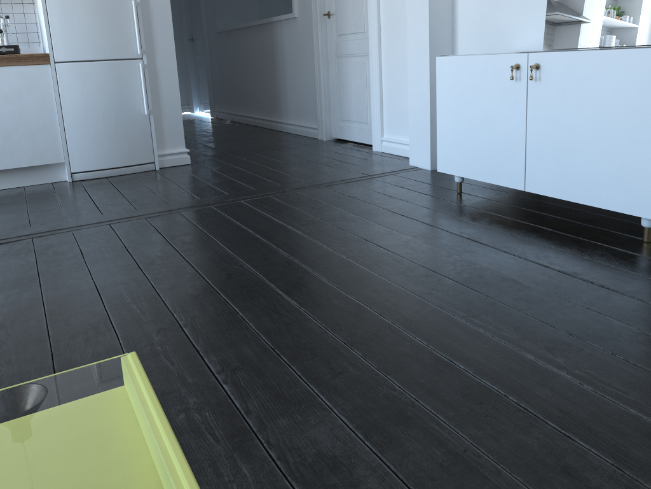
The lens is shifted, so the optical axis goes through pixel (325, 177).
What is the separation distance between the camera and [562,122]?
2307mm

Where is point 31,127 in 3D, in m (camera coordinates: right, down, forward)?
(-1.96, -0.33, 3.74)

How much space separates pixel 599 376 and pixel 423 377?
15.9 inches

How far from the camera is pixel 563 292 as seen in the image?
1.76 metres

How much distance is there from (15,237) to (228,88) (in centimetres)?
495

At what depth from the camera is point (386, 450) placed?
1.10m

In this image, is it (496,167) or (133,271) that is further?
(496,167)

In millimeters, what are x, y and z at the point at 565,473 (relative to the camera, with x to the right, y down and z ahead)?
(435, 535, 1014)

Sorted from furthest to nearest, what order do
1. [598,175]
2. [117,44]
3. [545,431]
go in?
1. [117,44]
2. [598,175]
3. [545,431]

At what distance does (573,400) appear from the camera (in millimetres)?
1221

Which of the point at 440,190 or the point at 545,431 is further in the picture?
the point at 440,190

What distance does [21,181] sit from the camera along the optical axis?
3820 millimetres

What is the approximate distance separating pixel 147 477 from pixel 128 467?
339mm

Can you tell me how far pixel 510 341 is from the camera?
4.85 ft

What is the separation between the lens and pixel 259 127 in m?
6.56

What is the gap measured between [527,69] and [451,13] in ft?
4.12

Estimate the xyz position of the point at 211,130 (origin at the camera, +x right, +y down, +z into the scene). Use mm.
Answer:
(-1313, -538, 6440)

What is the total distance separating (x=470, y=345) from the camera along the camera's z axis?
147cm

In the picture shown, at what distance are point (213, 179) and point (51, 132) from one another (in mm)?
1168

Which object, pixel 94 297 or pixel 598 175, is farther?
pixel 598 175

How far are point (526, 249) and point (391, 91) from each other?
2321 mm

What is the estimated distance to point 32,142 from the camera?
148 inches

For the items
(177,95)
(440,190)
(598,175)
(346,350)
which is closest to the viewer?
(346,350)
